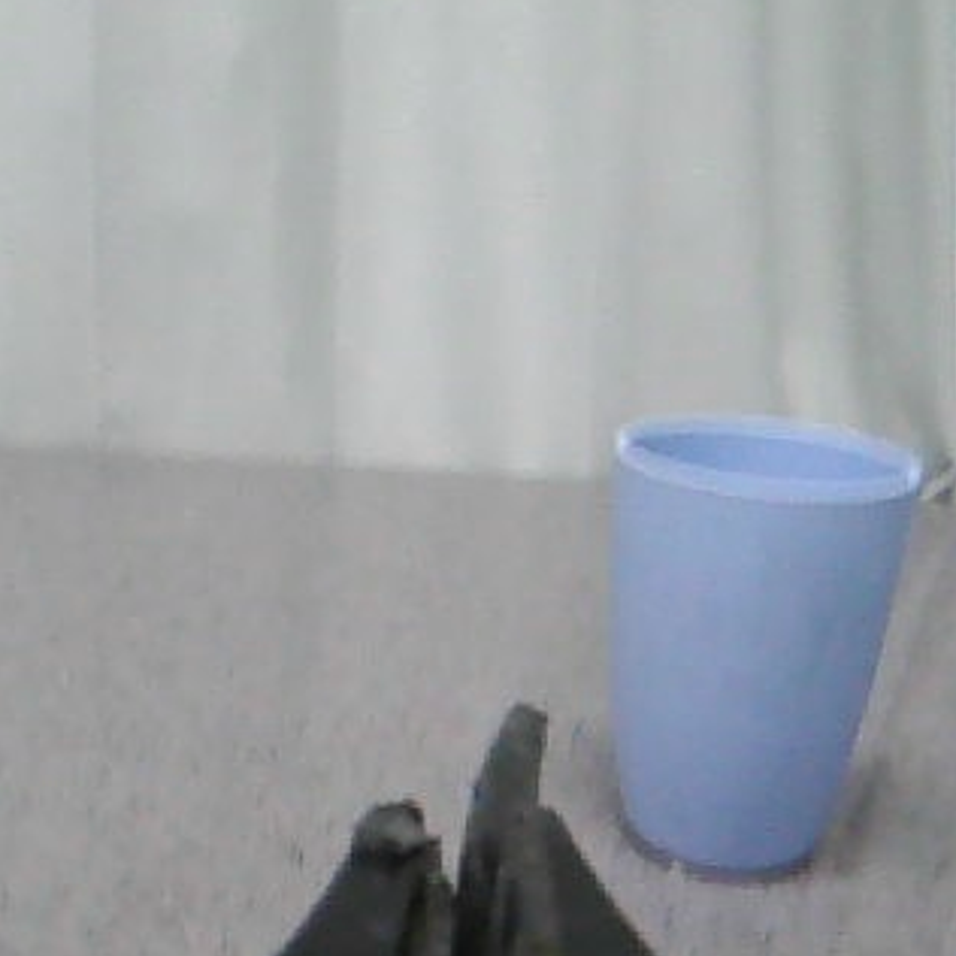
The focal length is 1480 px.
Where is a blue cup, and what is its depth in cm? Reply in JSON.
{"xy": [760, 527], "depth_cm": 35.6}
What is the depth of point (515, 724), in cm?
16.0
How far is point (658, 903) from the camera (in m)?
0.383
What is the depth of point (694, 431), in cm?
42.0
